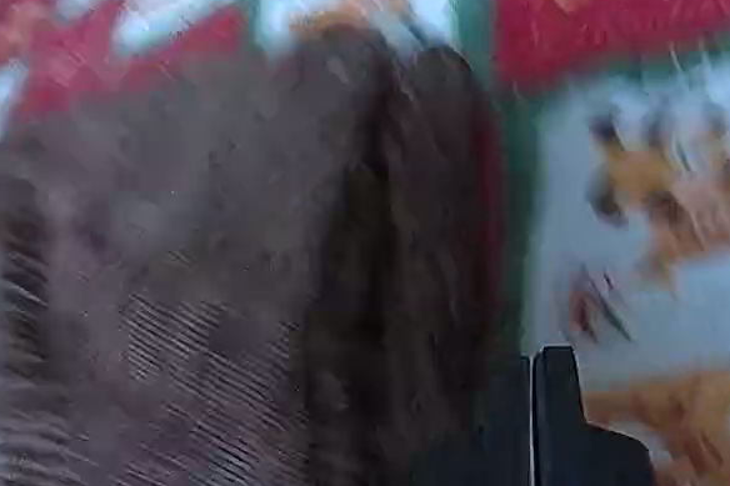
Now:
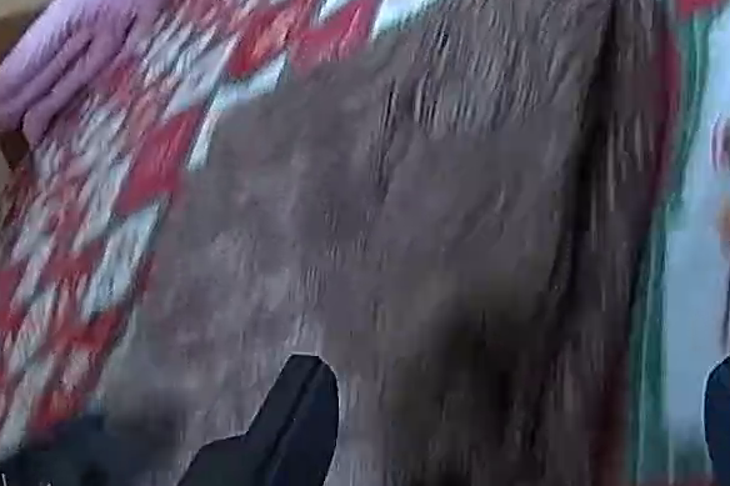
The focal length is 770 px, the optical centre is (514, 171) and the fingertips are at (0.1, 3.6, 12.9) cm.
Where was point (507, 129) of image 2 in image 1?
[244, 261]
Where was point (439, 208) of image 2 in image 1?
[173, 361]
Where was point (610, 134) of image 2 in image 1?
[397, 276]
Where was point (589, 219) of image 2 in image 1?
[387, 395]
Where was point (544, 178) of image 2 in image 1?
[291, 344]
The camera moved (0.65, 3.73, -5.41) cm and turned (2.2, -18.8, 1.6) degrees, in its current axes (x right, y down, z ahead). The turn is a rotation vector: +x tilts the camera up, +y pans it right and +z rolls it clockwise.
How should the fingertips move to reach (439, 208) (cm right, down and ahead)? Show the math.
Same point in image 1: (173, 361)
Lens distortion: large, but it mostly cancels out here
With the camera's turn undone = (173, 361) rotated by (-2.2, 18.8, -1.6) degrees = (449, 381)
Shift in y = 381 - 208 = 173 px
Pixels from centre = 381 - 171 = 210 px
Depth = (focal length * move down - pixels from centre * move ahead) / shift = (770 * 3.73 - 210 * (-5.41)) / 173 = (2872.1 - (-1136.1)) / 173 = 4008.2 / 173 = 23.2 cm
Right of the camera = (x - centre x) * depth / focal length = (439 - 514) * 23.2 / 770 = -2.3 cm
Down from the camera = (y - centre y) * depth / focal length = (208 - 171) * 23.2 / 770 = 1.1 cm
Offset = (right, down, depth) - fingertips = (-2.3, 1.1, 23.2) - (0.1, 3.6, 12.9) = (-2.4, -2.5, 10.3) cm
Between the fingers? no
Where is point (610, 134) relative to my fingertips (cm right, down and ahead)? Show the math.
Same point in image 1: (397, 276)
Lens distortion: small
With the camera's turn undone = (397, 276) rotated by (-2.2, 18.8, -1.6) degrees = (656, 307)
Shift in y = 307 - 134 = 173 px
Pixels from centre = 307 - 171 = 136 px
Depth = (focal length * move down - pixels from centre * move ahead) / shift = (770 * 3.73 - 136 * (-5.41)) / 173 = (2872.1 - (-735.76)) / 173 = 3607.86 / 173 = 20.9 cm
Right of the camera = (x - centre x) * depth / focal length = (610 - 514) * 20.9 / 770 = 2.6 cm
Down from the camera = (y - centre y) * depth / focal length = (134 - 171) * 20.9 / 770 = -1.0 cm
Offset = (right, down, depth) - fingertips = (2.6, -1.0, 20.9) - (0.1, 3.6, 12.9) = (2.5, -4.6, 8.0) cm
Between the fingers? no
